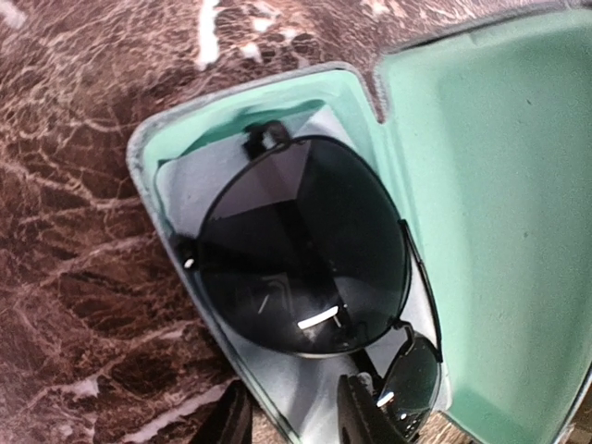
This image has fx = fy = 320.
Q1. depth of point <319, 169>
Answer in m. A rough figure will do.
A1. 0.08m.

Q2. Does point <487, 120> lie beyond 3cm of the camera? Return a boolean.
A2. True

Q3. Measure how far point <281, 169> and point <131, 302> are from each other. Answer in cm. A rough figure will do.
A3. 5cm.

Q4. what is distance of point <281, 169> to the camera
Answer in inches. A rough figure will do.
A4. 3in.

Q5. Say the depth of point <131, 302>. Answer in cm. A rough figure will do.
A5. 8cm.

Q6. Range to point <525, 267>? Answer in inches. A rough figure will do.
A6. 3in.

